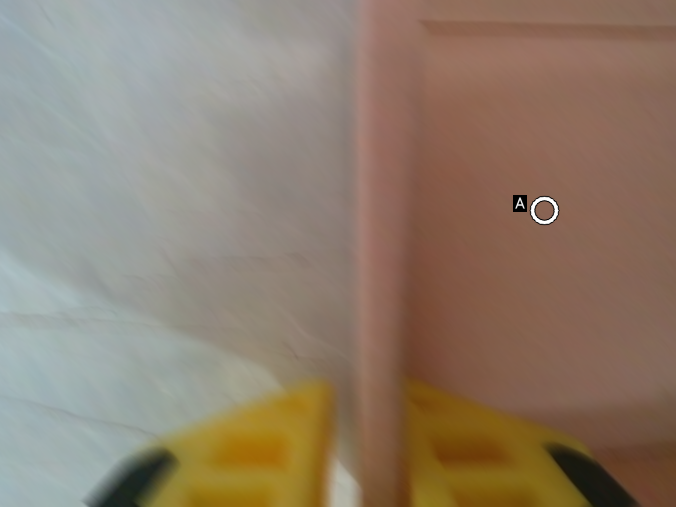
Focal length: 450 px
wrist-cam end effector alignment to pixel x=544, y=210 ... 3.9 centimetres to the right, 3.6 centimetres up
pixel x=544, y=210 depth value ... 9.3 centimetres
